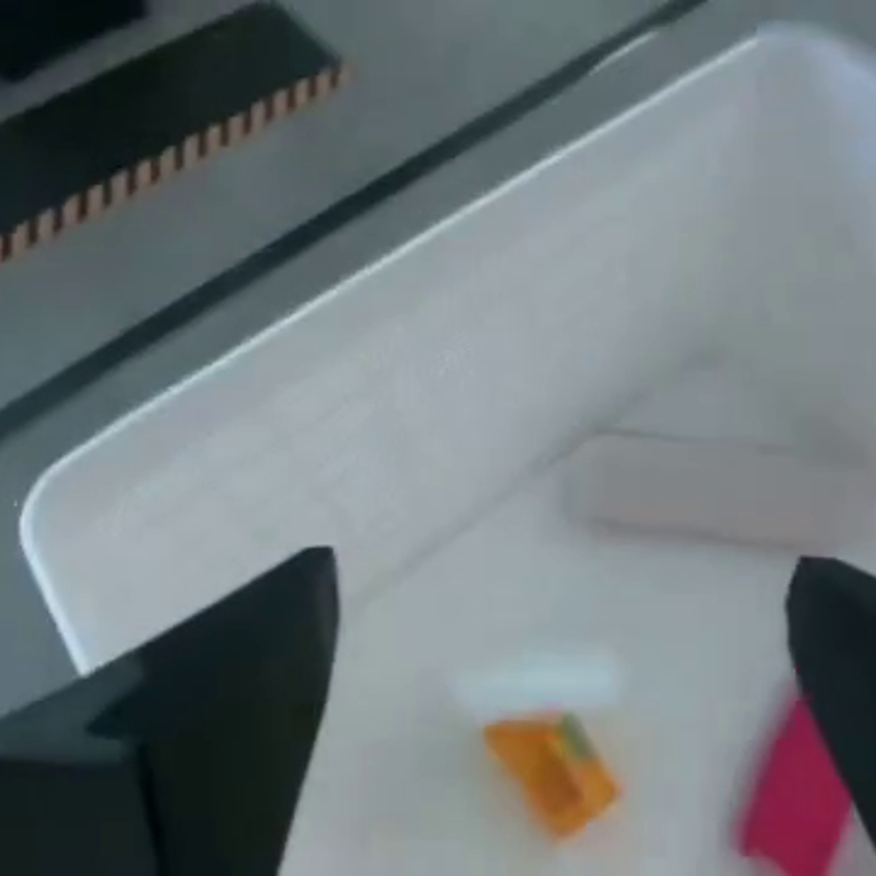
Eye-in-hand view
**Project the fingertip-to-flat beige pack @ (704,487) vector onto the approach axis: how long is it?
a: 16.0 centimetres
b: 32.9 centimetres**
b

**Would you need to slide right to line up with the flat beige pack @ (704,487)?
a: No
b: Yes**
b

